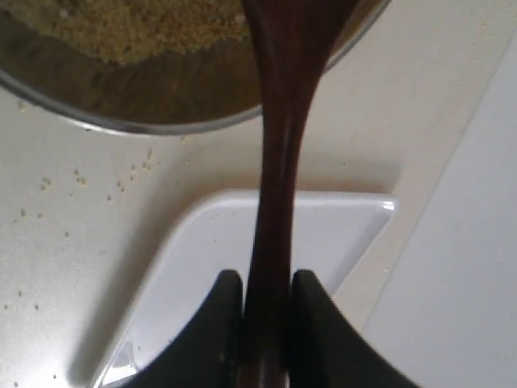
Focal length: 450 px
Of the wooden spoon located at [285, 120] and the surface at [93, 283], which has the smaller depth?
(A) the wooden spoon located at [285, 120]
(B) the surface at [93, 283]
(A) the wooden spoon located at [285, 120]
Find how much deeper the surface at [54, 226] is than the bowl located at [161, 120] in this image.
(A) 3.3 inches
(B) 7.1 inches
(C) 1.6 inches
(A) 3.3 inches
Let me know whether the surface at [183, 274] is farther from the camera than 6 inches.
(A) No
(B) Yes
(B) Yes
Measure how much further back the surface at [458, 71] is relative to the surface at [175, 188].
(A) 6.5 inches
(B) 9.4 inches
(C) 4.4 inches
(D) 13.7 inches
(C) 4.4 inches
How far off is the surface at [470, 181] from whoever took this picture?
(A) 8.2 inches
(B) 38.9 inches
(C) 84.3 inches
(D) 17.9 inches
(D) 17.9 inches
